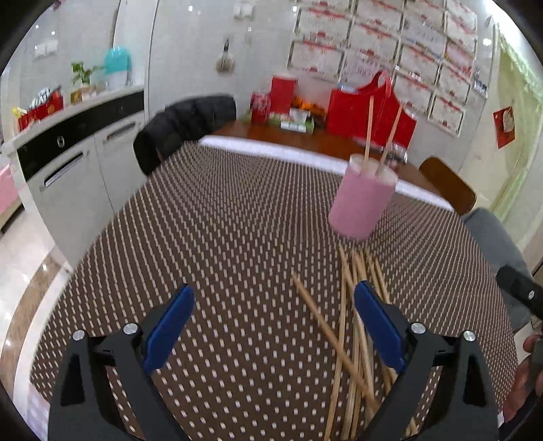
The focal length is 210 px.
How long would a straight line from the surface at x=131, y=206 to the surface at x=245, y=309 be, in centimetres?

25.6 centimetres

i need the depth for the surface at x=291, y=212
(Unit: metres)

0.345 metres, roughly.

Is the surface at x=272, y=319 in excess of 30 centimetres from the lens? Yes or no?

no

